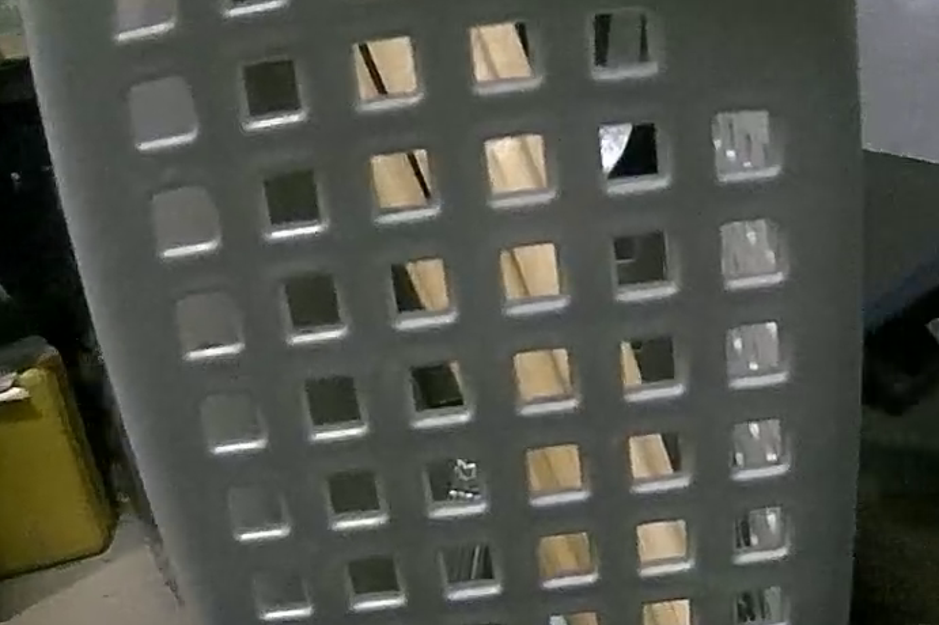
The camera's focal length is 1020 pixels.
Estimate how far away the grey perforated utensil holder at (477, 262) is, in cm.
8.6
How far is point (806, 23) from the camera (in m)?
0.07
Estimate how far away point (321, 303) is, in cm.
8.2
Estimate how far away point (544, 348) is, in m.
0.08
